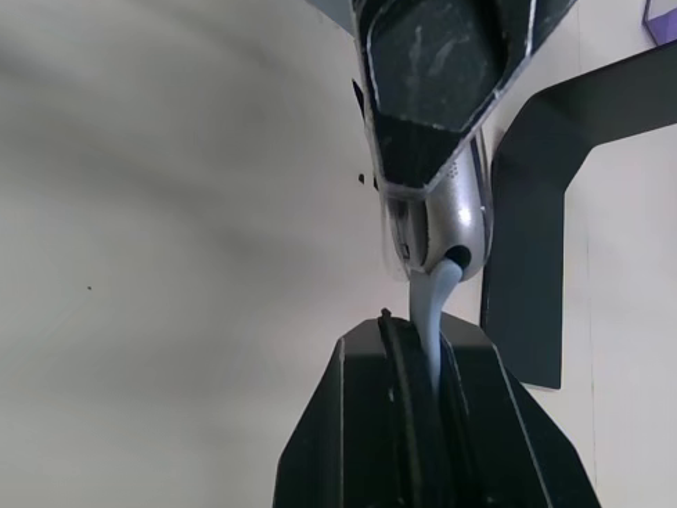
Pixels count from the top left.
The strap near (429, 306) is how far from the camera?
Approximately 7 cm.
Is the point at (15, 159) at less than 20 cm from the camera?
Yes.
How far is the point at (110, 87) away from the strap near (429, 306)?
Approximately 10 cm.
